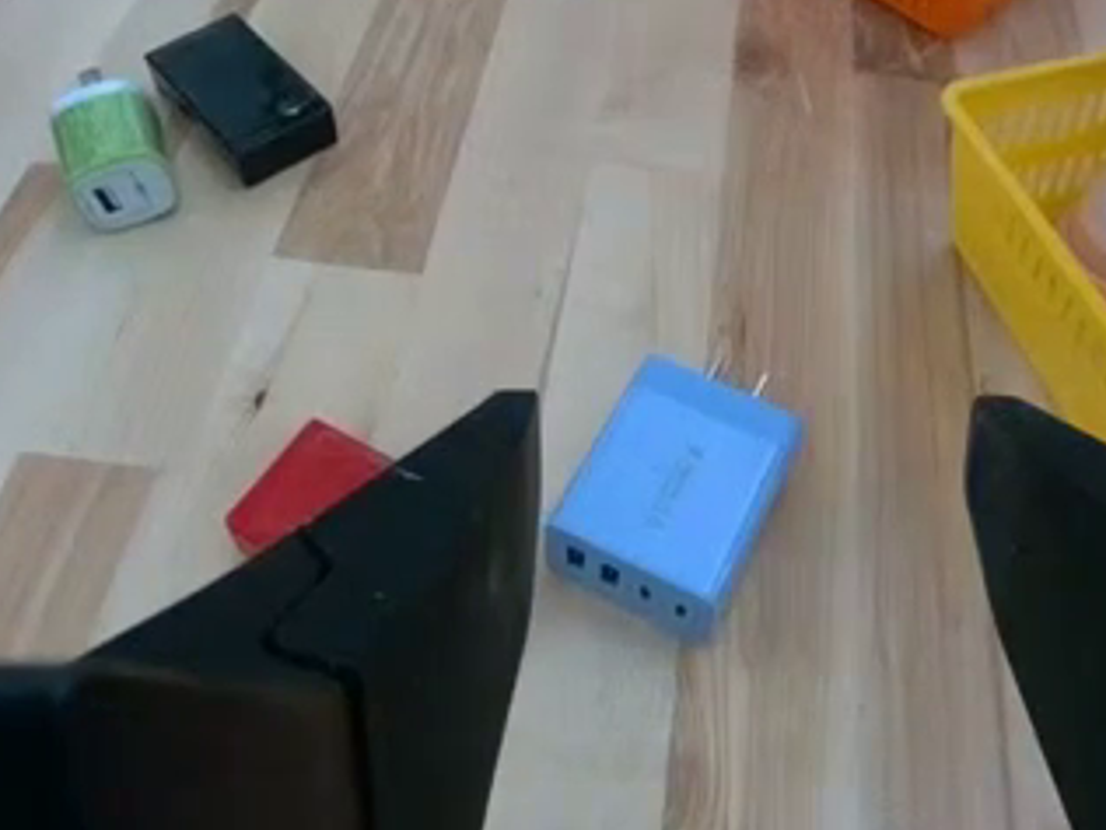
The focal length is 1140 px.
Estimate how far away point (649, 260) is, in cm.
35.0
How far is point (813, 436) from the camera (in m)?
0.314
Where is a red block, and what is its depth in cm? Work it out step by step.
Location: (323, 467)
Edge pixels: (227, 531), (356, 439)
Span in the image = √((356 - 227)² + (531 - 439)²) = 158 px
Actual span ≈ 3.6 cm
Depth = focal length × actual span / span in the image = 1140 × 3.6 / 158 = 26.0 cm
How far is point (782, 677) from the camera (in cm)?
27.0
